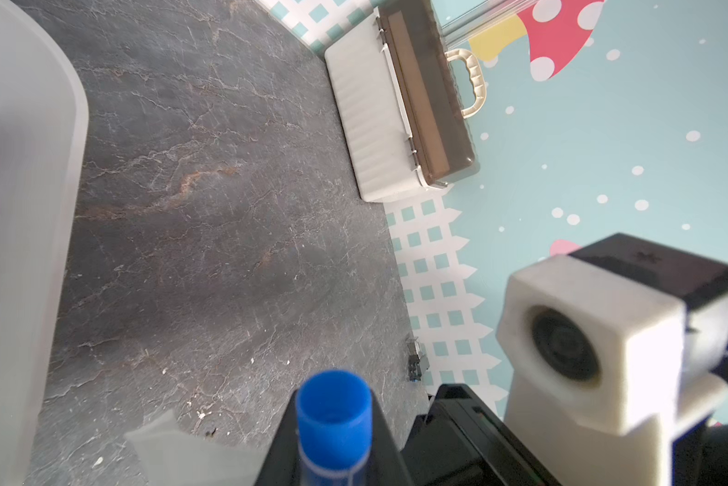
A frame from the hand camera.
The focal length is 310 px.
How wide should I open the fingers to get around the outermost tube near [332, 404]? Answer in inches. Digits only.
0.6
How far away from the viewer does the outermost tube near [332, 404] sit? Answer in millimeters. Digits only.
65
